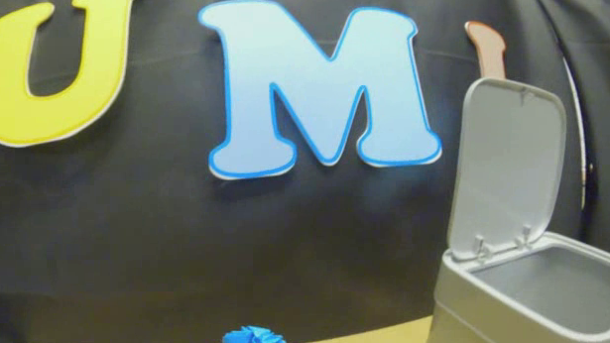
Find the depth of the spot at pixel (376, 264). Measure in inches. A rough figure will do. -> 22 inches
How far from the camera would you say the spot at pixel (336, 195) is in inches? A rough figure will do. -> 21 inches
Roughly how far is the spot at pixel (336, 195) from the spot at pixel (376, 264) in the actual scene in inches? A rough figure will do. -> 7 inches
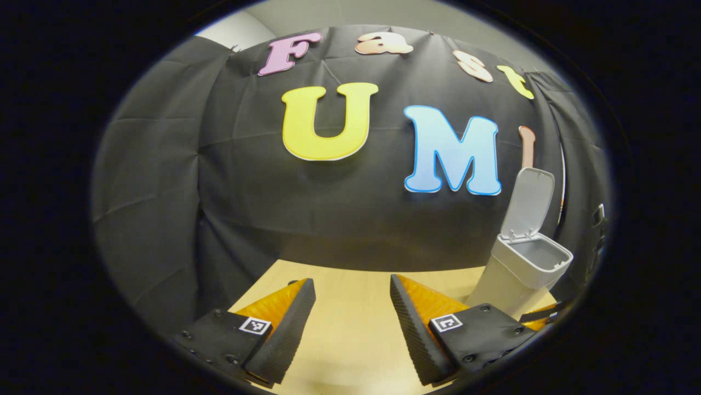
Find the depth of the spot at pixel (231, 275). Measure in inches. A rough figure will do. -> 25 inches
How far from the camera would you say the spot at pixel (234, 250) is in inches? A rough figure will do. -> 23 inches
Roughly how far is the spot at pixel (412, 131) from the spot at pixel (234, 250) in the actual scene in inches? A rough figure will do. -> 32 inches
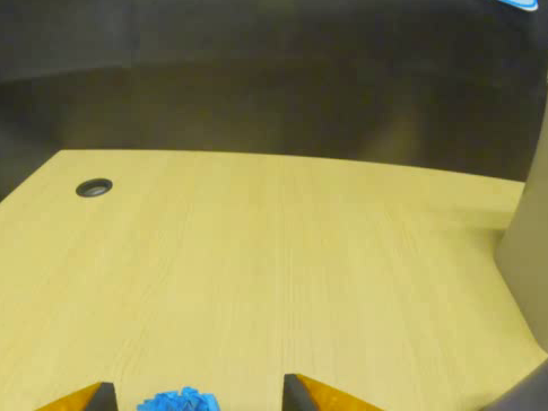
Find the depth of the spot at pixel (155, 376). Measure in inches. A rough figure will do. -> 10 inches
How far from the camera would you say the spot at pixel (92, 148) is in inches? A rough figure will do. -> 23 inches
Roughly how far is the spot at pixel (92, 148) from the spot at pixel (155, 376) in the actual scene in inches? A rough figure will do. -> 20 inches
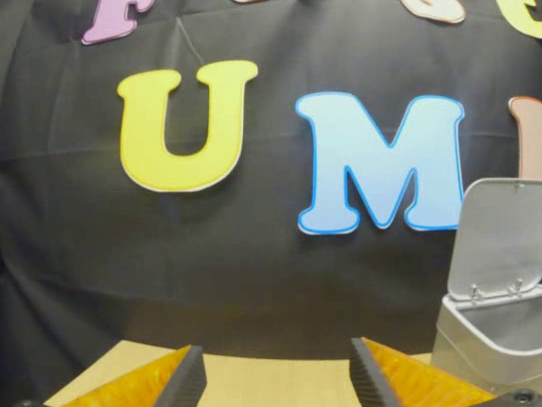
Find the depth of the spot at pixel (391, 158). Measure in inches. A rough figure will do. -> 24 inches
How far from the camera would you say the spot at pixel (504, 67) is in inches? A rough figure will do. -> 22 inches
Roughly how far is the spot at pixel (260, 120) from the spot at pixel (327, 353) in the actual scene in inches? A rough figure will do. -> 24 inches
